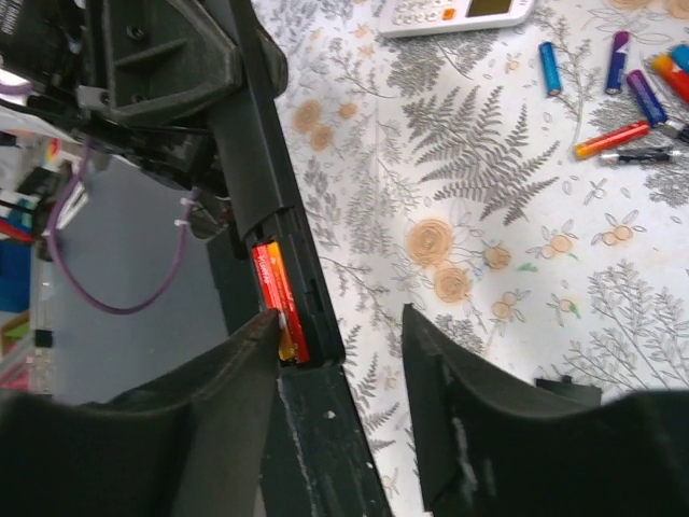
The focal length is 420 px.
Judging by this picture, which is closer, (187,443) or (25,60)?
(187,443)

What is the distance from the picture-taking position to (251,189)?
0.15m

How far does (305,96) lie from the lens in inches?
18.56

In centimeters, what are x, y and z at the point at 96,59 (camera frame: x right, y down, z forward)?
(-11.6, -9.5, 19.5)

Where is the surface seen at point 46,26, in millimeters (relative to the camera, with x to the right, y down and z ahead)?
(-169, -134, 237)

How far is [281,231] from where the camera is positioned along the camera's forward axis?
14.3 cm

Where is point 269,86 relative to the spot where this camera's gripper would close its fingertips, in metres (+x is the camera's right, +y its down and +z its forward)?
(-0.026, -0.083, 0.003)

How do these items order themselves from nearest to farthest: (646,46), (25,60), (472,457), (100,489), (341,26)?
(100,489) → (472,457) → (25,60) → (646,46) → (341,26)

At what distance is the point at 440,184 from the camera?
1.156 feet

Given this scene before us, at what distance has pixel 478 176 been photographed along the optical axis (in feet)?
1.10

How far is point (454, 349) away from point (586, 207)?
0.24 metres

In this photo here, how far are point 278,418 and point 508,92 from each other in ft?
1.13

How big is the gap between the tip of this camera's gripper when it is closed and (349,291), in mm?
230

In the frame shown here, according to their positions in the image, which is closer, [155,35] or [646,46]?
[155,35]

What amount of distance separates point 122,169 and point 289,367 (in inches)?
26.08

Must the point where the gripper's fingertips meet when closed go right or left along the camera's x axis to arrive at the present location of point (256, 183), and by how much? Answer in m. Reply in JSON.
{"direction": "left", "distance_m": 0.030}

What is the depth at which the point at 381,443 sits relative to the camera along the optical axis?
329mm

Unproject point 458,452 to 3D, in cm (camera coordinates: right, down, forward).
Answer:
(2.0, 3.4, 7.5)

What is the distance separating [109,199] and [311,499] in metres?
0.57

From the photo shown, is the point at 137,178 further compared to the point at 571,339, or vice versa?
the point at 137,178

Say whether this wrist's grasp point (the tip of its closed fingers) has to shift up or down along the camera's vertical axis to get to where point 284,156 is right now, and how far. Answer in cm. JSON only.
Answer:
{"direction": "up", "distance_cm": 5.6}

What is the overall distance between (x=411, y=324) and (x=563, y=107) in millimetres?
268

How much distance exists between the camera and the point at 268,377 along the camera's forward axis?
0.12m

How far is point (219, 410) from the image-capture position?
0.08m

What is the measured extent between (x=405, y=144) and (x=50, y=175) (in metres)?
0.82

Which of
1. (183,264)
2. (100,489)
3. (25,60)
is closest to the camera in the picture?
(100,489)

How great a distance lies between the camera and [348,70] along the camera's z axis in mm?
444
